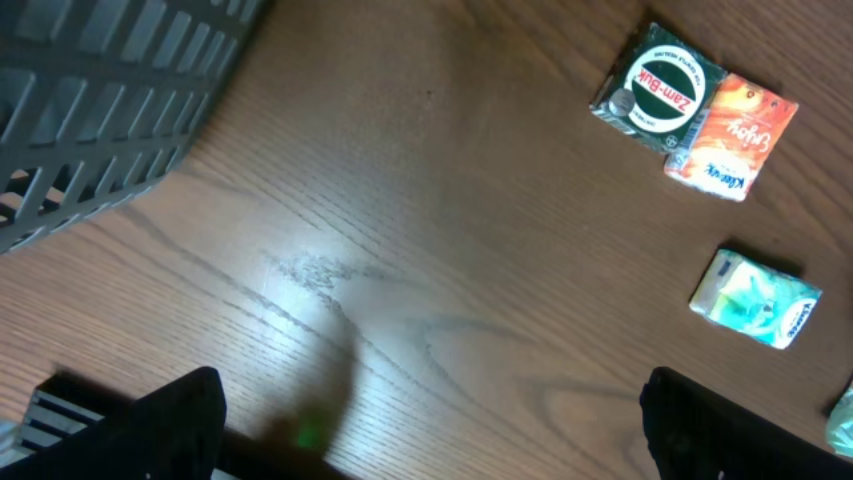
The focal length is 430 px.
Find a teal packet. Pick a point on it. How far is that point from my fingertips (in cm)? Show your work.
Where the fingertips would meet: pixel (425, 394), depth ≈ 9.5 cm
Teal packet: pixel (751, 299), depth ≈ 31.8 cm
Ahead = object depth - fingertip depth = 31.8 - 9.5 = 22.3 cm
Right of the fingertips ≈ 23.9 cm
Down from the fingertips ≈ 0.9 cm
Distance = √(ahead² + right² + down²) = √(22.3² + 23.9² + 0.9²) = 32.7 cm
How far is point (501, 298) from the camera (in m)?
0.343
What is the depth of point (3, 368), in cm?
34.4
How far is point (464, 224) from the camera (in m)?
0.329
